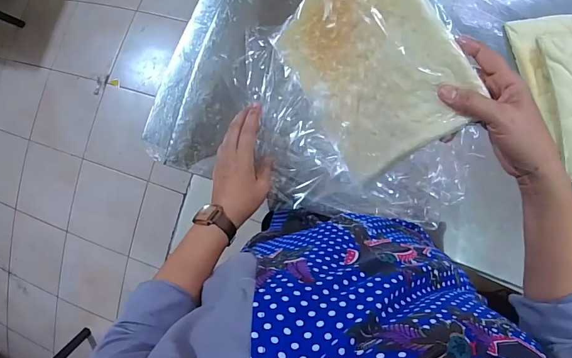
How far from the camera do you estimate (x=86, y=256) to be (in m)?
1.430

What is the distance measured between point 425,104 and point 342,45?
143 millimetres

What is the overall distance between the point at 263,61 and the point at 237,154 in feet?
0.540

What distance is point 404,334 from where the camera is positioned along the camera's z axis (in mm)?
191

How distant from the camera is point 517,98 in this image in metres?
0.273

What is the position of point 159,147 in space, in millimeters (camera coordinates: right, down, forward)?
(-201, -55, 592)

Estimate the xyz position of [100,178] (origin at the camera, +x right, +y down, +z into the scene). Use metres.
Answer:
(-0.712, -0.029, 1.368)

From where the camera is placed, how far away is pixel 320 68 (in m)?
0.482

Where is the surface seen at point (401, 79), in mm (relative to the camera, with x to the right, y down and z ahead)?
(104, -95, 341)

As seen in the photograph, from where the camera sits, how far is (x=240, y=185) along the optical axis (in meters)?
0.485

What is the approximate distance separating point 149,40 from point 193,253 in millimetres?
1182

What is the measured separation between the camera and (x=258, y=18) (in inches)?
21.61

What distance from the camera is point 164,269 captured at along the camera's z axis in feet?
1.418

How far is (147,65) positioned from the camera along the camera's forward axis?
4.427 ft

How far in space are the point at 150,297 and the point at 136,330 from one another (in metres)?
0.052

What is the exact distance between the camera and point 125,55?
1337 millimetres
